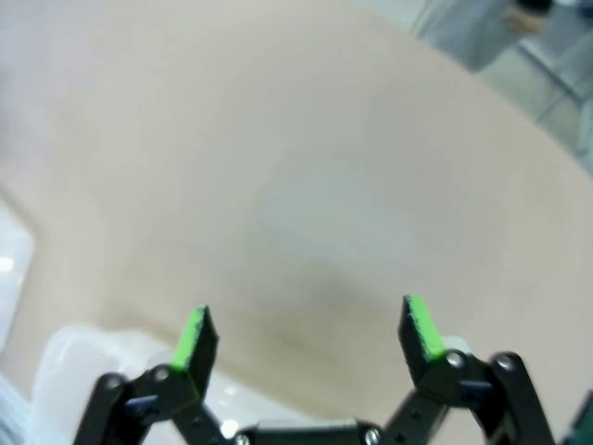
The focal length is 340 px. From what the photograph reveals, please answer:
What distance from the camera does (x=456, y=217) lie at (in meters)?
0.302

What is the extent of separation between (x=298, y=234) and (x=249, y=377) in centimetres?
14.1

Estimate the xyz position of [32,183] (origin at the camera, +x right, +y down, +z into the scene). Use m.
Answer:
(-0.305, -0.053, 0.300)

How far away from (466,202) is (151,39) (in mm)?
383

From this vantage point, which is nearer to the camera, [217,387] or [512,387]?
[512,387]

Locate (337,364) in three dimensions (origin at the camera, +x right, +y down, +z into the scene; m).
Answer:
(0.037, 0.125, 0.290)

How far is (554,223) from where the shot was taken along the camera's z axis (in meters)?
0.305

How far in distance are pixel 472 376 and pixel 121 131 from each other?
35.2 cm

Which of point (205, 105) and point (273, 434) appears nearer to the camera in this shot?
point (273, 434)

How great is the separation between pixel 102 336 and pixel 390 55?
16.53 inches

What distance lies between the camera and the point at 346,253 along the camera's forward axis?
298 millimetres

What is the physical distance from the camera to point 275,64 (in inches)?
12.30

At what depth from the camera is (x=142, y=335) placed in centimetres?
29.0

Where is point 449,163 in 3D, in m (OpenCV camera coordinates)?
(0.152, -0.065, 0.307)

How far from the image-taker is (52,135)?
0.304m

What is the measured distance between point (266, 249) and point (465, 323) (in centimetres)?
20.7

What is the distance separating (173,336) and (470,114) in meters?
0.376

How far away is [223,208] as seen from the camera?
11.81 inches

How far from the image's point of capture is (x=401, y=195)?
30.3cm

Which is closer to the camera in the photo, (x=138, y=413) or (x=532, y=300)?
(x=138, y=413)

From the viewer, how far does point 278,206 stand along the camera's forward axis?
0.301 metres
